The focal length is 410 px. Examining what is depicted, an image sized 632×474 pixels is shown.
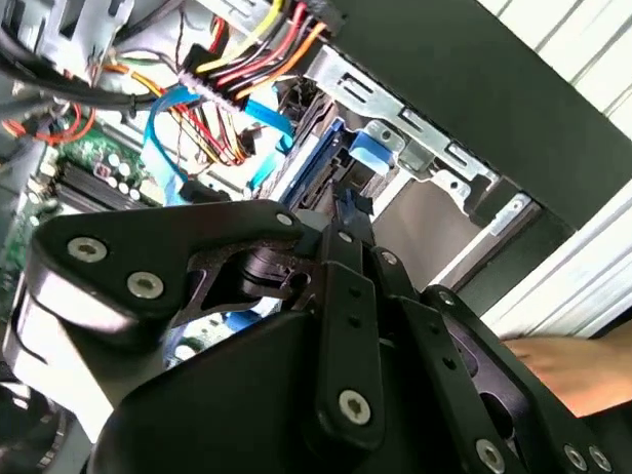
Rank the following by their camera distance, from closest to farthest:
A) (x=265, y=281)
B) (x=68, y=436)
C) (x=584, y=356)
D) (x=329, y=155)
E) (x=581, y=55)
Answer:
(x=265, y=281)
(x=329, y=155)
(x=581, y=55)
(x=68, y=436)
(x=584, y=356)

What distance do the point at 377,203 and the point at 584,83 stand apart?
0.771 feet

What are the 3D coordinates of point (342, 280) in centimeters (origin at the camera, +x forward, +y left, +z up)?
(9.4, -0.6, -1.0)

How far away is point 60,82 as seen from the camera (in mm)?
220

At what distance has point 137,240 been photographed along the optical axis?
78 millimetres

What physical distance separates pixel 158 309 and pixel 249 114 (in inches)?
6.03

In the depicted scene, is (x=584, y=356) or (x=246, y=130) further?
(x=584, y=356)

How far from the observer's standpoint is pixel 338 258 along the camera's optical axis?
116 millimetres

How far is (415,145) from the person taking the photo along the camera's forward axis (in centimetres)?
16.8

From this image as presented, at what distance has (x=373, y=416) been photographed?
64mm

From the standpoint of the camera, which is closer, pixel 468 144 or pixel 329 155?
pixel 468 144

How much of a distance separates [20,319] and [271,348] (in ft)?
0.149

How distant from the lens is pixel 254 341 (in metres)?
0.076

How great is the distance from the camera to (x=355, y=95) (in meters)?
0.143

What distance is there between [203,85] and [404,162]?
0.280 feet

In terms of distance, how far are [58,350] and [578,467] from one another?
97mm

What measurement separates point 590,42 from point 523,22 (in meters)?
0.053

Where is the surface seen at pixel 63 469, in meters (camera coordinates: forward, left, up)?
(0.341, 0.214, -0.197)

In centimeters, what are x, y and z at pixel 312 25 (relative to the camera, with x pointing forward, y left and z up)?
(11.9, 0.1, 6.3)

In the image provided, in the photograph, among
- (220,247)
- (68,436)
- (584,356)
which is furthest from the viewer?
(584,356)

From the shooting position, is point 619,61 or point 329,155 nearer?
point 329,155

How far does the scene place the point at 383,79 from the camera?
135 millimetres

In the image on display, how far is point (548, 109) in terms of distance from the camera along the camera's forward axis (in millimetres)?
139
